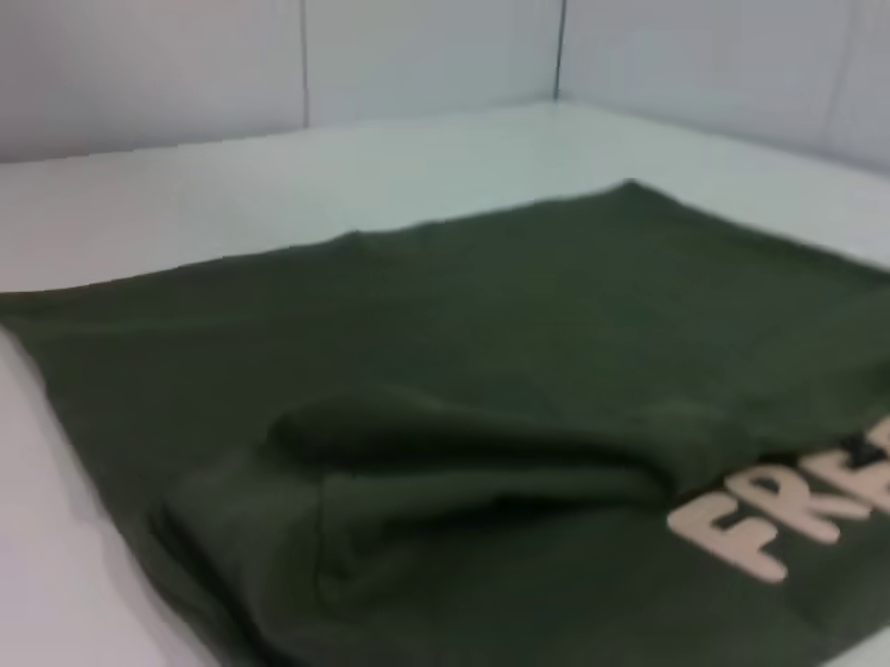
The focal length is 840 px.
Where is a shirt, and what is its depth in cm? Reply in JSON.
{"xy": [488, 318], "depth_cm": 48.8}
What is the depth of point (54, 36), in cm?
74.7
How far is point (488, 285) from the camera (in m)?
0.534
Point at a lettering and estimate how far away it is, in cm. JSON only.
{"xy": [780, 513], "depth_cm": 33.0}
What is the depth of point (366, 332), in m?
0.467
